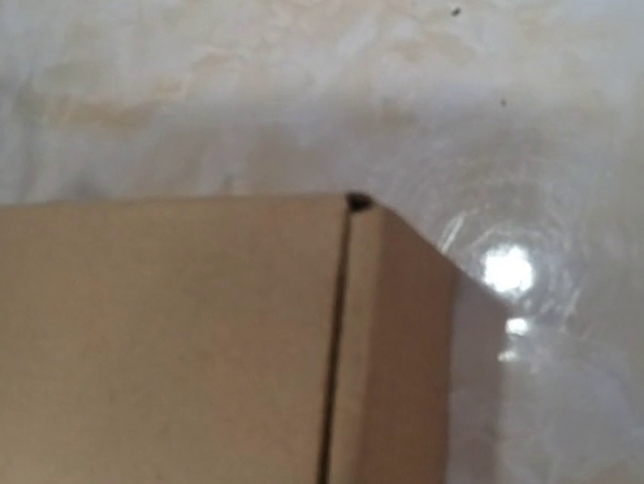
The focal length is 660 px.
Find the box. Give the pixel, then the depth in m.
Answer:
(164, 377), 0.112 m

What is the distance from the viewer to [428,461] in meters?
0.131

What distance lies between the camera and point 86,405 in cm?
11.8

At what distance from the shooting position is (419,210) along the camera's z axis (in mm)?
164

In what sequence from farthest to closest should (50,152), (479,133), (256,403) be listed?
(50,152) → (479,133) → (256,403)

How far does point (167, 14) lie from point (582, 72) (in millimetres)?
137

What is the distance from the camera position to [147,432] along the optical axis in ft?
0.365

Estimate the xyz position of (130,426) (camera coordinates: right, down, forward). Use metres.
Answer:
(-0.034, 0.032, 0.113)

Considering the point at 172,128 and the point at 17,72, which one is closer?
the point at 172,128

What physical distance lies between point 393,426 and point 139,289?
0.052m

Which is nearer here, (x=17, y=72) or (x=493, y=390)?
(x=493, y=390)

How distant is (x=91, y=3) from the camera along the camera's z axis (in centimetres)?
23.6

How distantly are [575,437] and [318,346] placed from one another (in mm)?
72

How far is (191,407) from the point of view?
109 millimetres

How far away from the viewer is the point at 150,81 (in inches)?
8.40

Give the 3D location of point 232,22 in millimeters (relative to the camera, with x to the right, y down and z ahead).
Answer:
(-29, -69, 204)

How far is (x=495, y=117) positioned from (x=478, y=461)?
83 millimetres

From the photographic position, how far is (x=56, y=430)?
12.0 centimetres
